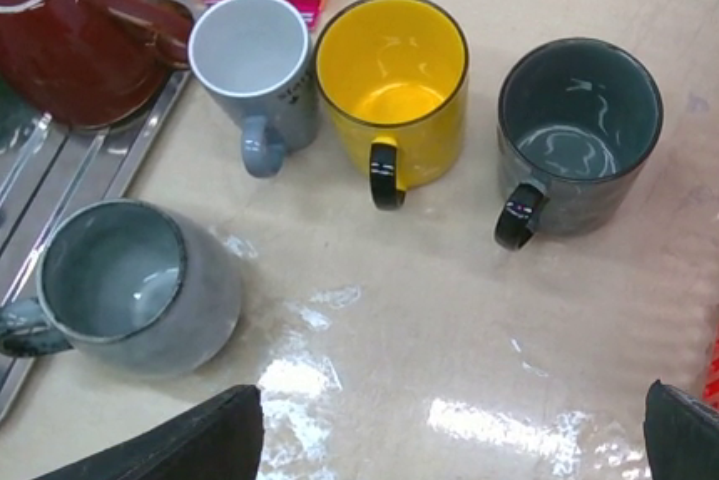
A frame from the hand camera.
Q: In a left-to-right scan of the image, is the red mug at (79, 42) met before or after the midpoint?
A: before
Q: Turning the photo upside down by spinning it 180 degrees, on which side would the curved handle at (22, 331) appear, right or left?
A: right
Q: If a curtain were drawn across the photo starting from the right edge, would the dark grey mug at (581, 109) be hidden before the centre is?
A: yes
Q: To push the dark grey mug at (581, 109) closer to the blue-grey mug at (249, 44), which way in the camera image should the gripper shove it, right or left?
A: left
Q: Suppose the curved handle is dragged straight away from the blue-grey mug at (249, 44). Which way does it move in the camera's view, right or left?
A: left
